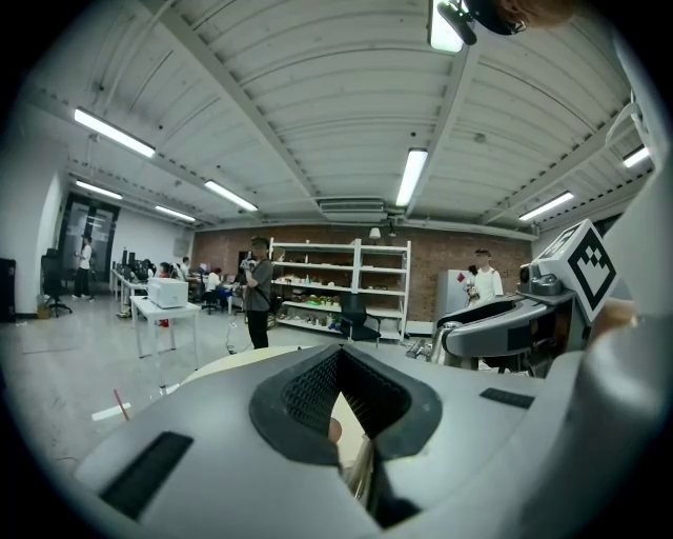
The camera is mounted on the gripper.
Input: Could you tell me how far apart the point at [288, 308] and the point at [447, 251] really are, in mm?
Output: 3848
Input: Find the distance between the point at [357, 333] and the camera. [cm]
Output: 215.4
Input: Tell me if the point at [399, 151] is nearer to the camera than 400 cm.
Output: Yes.
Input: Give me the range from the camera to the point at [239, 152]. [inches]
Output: 68.6
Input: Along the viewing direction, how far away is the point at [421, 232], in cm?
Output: 334.7
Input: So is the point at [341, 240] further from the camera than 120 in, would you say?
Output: Yes.
